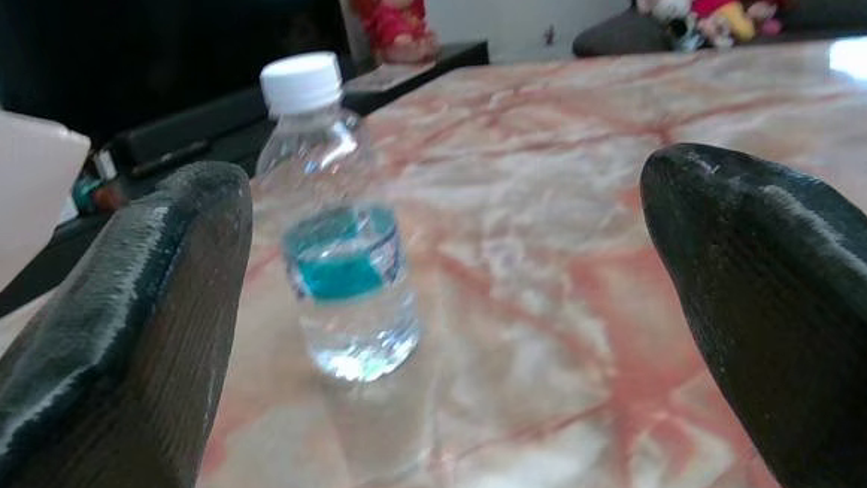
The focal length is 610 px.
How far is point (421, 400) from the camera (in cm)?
25.5
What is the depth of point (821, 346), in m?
0.062
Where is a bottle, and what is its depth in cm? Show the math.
Location: (320, 187)
Edges: (272, 64), (383, 373)
Apparent size = sqrt((383 - 272)^2 + (373 - 64)^2) = 328 px
Actual size ≈ 13.9 cm
Distance from the camera = focal length * actual size / apparent size = 610 * 13.9 / 328 = 25.9 cm
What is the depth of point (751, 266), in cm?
7.1
